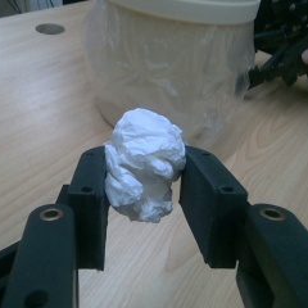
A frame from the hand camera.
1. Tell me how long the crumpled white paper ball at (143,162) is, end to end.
around 4.0 centimetres
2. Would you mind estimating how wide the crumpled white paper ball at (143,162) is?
around 2.7 centimetres
